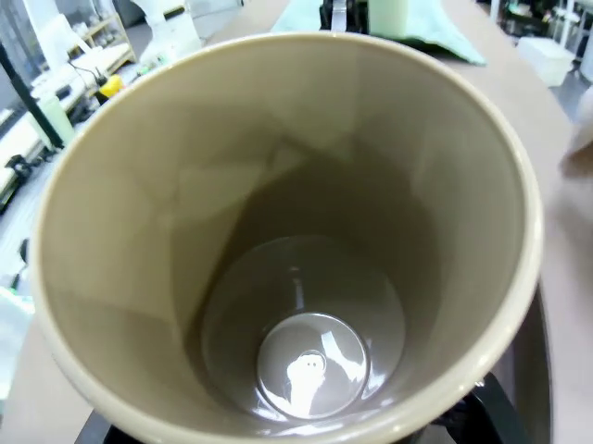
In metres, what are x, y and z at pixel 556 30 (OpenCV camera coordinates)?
(2.110, -1.656, 1.822)

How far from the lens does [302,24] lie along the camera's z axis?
20.31 inches

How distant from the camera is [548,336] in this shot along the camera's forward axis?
19.1 cm

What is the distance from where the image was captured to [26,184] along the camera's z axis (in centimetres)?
65.6

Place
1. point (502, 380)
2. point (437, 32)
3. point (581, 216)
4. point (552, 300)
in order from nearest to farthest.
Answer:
point (502, 380) < point (552, 300) < point (581, 216) < point (437, 32)

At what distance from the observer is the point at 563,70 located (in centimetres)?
172.4

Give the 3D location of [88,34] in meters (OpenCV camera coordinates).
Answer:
(-1.935, -1.782, 2.252)

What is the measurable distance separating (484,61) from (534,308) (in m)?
0.408

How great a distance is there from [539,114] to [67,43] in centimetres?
122.9

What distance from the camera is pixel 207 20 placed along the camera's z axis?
339.3cm

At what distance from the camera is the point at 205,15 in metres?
3.595

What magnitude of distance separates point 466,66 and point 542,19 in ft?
8.432

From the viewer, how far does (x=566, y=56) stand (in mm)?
1612

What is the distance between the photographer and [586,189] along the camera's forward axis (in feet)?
0.851

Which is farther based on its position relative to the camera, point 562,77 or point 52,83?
point 562,77

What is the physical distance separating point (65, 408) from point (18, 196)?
713mm

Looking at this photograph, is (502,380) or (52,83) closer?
(502,380)
